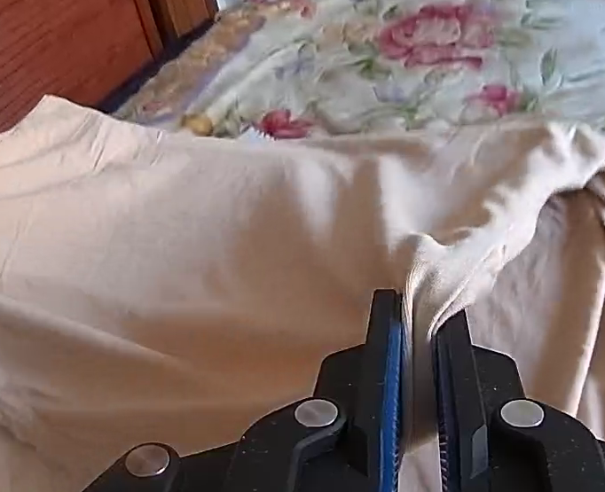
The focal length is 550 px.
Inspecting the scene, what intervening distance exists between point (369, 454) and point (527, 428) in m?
0.023

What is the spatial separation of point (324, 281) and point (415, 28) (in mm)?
1071

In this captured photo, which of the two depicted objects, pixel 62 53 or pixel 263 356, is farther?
pixel 62 53

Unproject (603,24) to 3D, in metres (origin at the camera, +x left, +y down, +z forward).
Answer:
(-0.624, -0.462, 0.962)

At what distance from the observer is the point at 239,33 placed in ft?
4.074

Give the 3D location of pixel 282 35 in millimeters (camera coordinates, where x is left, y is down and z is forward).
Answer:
(57, -479, 1207)

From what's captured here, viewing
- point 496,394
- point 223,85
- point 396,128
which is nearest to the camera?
point 496,394

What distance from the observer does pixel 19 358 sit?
208 mm

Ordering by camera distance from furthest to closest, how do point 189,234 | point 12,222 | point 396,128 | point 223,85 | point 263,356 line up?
point 223,85 > point 396,128 > point 12,222 > point 189,234 > point 263,356

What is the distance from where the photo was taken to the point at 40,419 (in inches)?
7.35

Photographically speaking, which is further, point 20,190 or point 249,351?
point 20,190

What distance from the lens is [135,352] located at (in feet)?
0.633

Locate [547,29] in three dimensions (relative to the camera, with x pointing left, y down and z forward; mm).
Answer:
(-498, -445, 990)

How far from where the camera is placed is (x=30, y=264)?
24.1cm

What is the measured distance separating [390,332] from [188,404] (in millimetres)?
96

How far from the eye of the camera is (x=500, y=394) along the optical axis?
3.40 inches

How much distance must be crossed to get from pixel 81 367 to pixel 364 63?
96.3cm

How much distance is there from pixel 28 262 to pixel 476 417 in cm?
22.6

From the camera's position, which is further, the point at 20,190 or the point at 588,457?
the point at 20,190

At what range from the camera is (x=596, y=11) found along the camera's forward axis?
1.007 metres

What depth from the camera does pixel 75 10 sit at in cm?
109.8

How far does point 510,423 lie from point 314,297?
0.112 metres

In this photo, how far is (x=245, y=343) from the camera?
18.3cm
